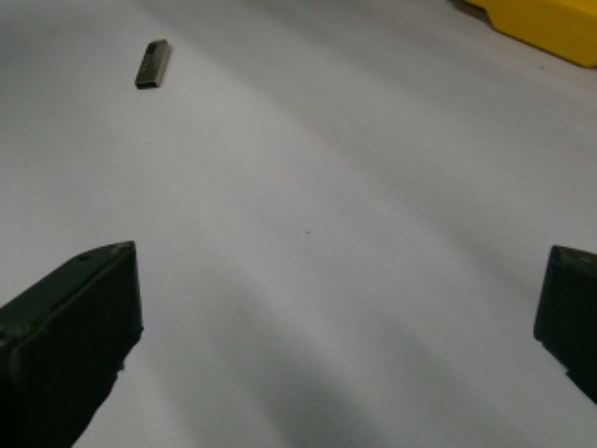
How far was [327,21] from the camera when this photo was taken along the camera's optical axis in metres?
0.232

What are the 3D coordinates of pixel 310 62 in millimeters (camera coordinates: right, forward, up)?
(6, 214, 85)

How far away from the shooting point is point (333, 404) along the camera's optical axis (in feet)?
0.410

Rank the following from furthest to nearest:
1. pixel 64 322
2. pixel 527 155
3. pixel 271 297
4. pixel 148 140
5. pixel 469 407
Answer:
1. pixel 148 140
2. pixel 527 155
3. pixel 271 297
4. pixel 469 407
5. pixel 64 322

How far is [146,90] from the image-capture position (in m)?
0.218

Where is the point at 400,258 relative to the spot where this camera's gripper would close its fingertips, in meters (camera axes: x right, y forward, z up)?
(0.029, 0.036, -0.006)

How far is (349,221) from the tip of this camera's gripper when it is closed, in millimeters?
49

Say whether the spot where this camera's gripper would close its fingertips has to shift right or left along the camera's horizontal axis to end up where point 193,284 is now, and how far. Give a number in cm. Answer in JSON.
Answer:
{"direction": "left", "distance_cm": 4.8}

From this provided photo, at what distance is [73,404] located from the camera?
6.4 cm

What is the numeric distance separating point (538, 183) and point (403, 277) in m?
0.068

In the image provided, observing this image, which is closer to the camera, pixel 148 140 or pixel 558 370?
pixel 558 370

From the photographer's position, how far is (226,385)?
131 millimetres

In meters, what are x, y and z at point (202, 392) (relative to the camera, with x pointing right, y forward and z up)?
(-0.031, 0.131, -0.055)

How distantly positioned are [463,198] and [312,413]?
97 millimetres

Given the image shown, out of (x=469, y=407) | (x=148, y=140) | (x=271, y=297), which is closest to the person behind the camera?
(x=469, y=407)

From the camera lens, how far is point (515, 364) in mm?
125

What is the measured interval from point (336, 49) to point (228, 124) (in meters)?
0.074

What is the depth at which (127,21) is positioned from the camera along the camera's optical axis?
0.257m

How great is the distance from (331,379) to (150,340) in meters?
0.065

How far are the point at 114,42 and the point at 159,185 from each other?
12.6 cm

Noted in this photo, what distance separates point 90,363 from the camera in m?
0.069

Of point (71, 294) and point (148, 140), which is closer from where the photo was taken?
point (71, 294)

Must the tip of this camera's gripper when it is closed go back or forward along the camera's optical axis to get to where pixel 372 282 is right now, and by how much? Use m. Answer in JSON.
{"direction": "forward", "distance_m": 0.032}

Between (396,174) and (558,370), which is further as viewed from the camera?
(396,174)

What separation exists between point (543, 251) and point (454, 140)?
5.9 cm

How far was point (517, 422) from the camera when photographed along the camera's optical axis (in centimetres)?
11.7

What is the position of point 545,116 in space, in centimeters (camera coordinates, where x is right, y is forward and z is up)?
(10.8, 17.7, 4.7)
